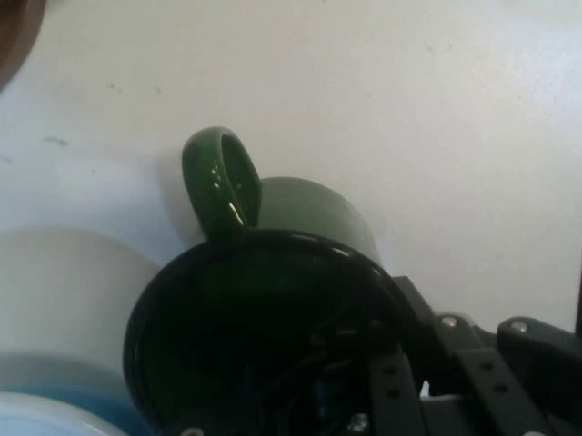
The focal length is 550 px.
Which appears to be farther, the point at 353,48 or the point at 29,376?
the point at 29,376

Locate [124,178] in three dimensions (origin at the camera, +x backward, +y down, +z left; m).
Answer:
(-0.247, -0.017, 0.075)

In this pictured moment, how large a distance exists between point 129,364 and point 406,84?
158mm

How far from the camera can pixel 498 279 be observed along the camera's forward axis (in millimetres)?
246

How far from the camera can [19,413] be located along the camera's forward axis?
0.190 metres

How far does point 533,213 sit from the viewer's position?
0.242 metres

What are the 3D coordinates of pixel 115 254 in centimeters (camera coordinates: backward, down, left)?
(-25.1, 1.7, 8.0)

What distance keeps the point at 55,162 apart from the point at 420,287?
17.2 centimetres

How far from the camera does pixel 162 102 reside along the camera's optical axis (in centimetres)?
24.2

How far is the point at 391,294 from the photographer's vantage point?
0.152 m

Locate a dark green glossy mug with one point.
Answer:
(264, 308)

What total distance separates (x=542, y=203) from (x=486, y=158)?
0.032m

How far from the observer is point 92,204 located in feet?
0.815

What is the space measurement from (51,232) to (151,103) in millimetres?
74

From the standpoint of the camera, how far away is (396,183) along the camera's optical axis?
0.795 feet

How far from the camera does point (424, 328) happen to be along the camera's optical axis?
0.476 feet
